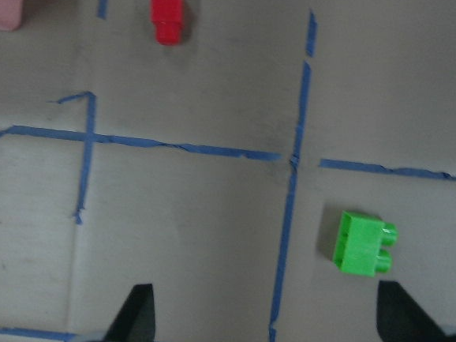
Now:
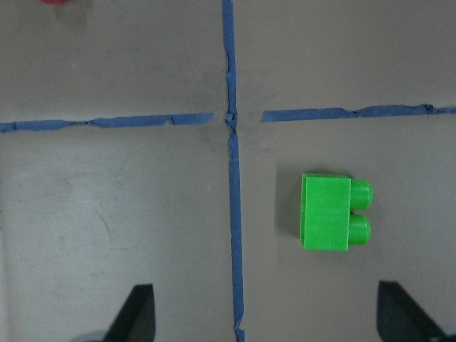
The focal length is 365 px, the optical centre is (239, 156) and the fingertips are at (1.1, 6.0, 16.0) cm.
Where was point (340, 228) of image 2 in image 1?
[370, 259]
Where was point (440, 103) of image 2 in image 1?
[454, 173]
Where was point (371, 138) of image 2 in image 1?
[400, 192]
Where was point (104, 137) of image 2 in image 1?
[187, 159]
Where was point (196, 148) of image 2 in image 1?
[263, 180]
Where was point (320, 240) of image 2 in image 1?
[354, 266]
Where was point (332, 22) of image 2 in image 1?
[385, 98]
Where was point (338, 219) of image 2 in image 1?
[369, 251]
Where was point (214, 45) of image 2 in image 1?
[291, 101]
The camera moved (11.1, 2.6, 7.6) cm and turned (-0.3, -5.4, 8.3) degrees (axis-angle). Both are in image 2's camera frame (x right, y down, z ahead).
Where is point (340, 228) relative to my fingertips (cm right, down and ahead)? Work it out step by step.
In image 1: (370, 259)
Lens distortion: small
Without the rotation = (370, 259) rotated by (0.3, 5.4, -8.3) degrees = (424, 238)
Disparity in x = 424 − 340 = 84 px
Pixels from centre = 424 − 239 = 185 px
Depth = (focal length × move right − pixels from centre × move ahead) / disparity = (365 × 11.1 − 185 × 7.6) / 84 = (4051.5 − 1406) / 84 = 2645.5 / 84 = 31.5 cm
Right of the camera = (x − centre x) × depth / focal length = (340 − 239) × 31.5 / 365 = 8.7 cm
Down from the camera = (y − centre y) × depth / focal length = (228 − 156) × 31.5 / 365 = 6.2 cm
Offset = (right, down, depth) − fingertips = (8.7, 6.2, 31.5) − (1.1, 6.0, 16.0) = (7.6, 0.2, 15.5) cm
Between the fingers? no
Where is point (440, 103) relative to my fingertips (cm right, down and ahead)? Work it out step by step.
In image 1: (454, 173)
Lens distortion: small
Without the rotation = (454, 173) rotated by (0.3, 5.4, -8.3) degrees = (503, 136)
Disparity in x = 503 − 440 = 63 px
Pixels from centre = 503 − 239 = 264 px
Depth = (focal length × move right − pixels from centre × move ahead) / disparity = (365 × 11.1 − 264 × 7.6) / 63 = (4051.5 − 2006.4) / 63 = 2045.1 / 63 = 32.5 cm
Right of the camera = (x − centre x) × depth / focal length = (440 − 239) × 32.5 / 365 = 17.9 cm
Down from the camera = (y − centre y) × depth / focal length = (103 − 156) × 32.5 / 365 = -4.7 cm
Offset = (right, down, depth) − fingertips = (17.9, -4.7, 32.5) − (1.1, 6.0, 16.0) = (16.8, -10.7, 16.5) cm
Between the fingers? no
